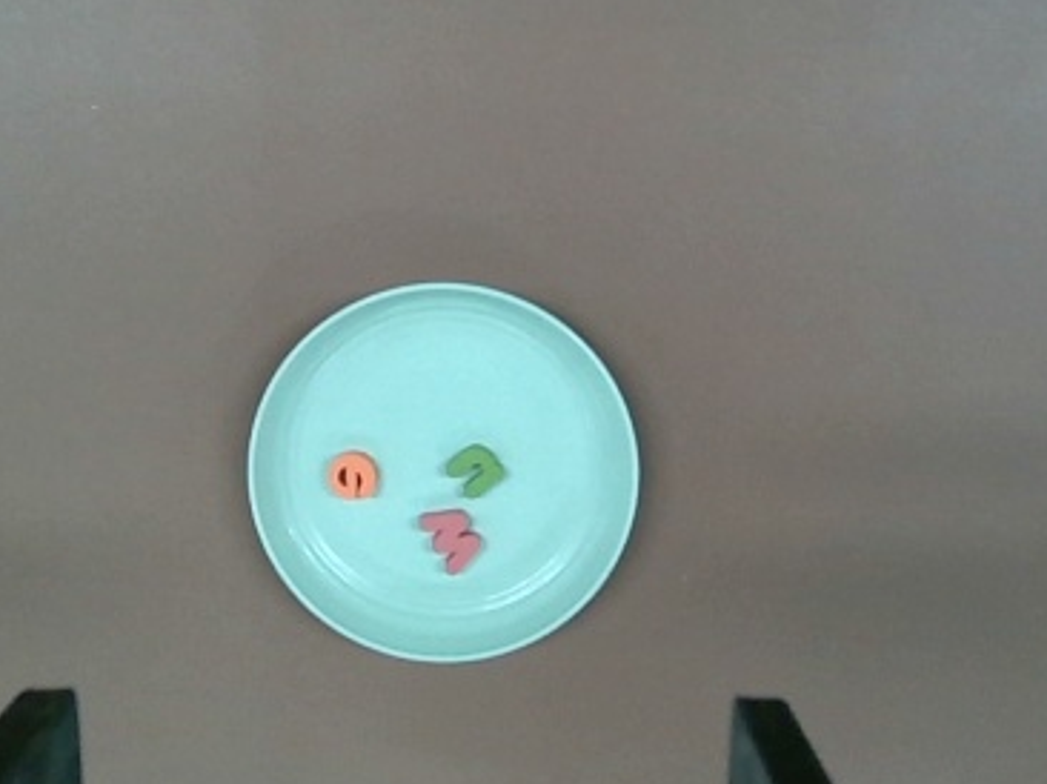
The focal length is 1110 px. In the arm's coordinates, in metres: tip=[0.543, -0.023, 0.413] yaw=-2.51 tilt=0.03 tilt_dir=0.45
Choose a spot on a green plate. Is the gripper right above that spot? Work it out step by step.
Green plate: at (522, 367)
Where the gripper would land: (479, 347)
Gap right in the image: about 0.022 m
Gap up in the image: about -0.011 m
Image right, in the arm's axes = (cos(yaw), sin(yaw)) = (cos(-2.51), sin(-2.51)) = (-0.807, -0.590)
Image up, in the arm's axes = (-sin(yaw), cos(yaw)) = (0.590, -0.807)
Move = gap right * image right + gap up * image up = 0.022 * (-0.807, -0.590) + (-0.011) * (0.590, -0.807) = (-0.024, -0.004) m
Target = tip + move = (0.543, -0.023) + (-0.024, -0.004) = (0.519, -0.027) m
Length of the move = sqrt((-0.024)^2 + (-0.004)^2) = 0.024 m
Lined up (within 0.02 m)? 0.024 >= 0.02, so no
